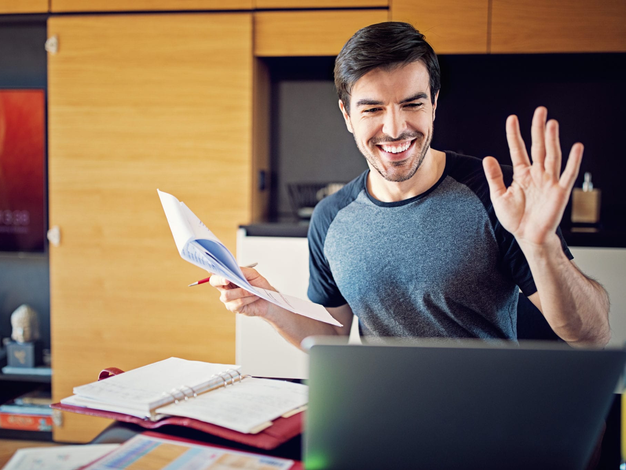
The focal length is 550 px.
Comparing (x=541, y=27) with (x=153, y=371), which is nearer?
(x=153, y=371)

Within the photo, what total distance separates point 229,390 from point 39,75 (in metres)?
2.35

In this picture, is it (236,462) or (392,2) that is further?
(392,2)

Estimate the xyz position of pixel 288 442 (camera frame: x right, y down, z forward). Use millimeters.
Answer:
(-33, 277, 730)

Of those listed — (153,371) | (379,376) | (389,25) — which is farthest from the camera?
(389,25)

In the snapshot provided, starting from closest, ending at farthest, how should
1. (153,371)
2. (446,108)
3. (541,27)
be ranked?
(153,371) < (541,27) < (446,108)

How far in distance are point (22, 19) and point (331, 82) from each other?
4.49ft

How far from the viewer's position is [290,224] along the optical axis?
7.33 feet

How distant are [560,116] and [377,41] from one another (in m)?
1.61

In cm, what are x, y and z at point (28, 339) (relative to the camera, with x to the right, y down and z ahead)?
(-128, 47, 244)

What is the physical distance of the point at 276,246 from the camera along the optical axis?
7.11 ft

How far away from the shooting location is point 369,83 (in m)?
1.24

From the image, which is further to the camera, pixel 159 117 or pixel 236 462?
pixel 159 117

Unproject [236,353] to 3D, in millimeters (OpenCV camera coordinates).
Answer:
(-317, 490, 2262)

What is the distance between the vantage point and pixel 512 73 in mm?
2491

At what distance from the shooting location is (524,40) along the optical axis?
216 centimetres

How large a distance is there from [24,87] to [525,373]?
2770mm

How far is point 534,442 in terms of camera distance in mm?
601

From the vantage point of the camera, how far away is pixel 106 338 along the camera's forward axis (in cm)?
232

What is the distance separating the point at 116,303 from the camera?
2310 mm

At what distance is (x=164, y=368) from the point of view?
3.12 feet

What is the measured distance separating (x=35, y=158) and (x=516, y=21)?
2140 mm

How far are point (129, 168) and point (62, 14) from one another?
70cm
